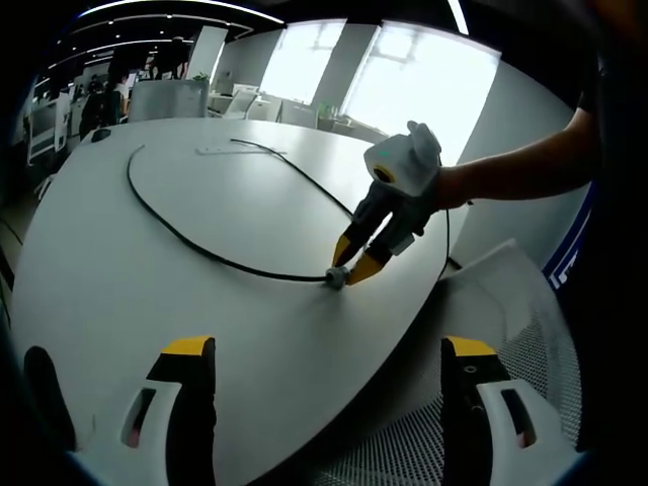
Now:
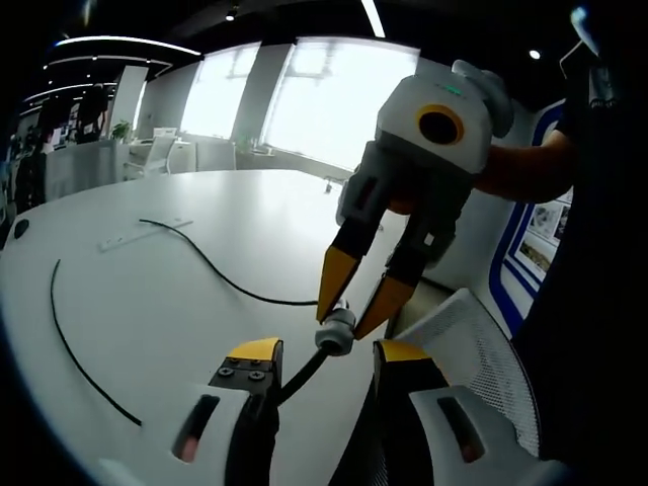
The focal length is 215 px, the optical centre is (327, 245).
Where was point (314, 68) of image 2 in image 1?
[399, 52]
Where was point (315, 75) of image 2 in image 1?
[400, 59]
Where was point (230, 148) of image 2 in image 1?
[311, 112]
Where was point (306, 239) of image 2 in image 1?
hidden
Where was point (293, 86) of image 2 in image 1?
[377, 66]
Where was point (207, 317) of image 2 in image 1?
[303, 209]
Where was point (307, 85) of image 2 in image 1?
[391, 67]
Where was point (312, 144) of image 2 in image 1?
[391, 123]
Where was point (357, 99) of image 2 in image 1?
[439, 89]
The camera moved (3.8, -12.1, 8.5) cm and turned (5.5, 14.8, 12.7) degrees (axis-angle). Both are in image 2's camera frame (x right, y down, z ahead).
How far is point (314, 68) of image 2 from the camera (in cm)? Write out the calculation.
Match in image 1: (399, 52)
Lens distortion: too large to triangulate
Depth ≈ 219.5 cm
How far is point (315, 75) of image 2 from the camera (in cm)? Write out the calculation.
Match in image 1: (400, 59)
Lens distortion: too large to triangulate
Depth ≈ 222.4 cm
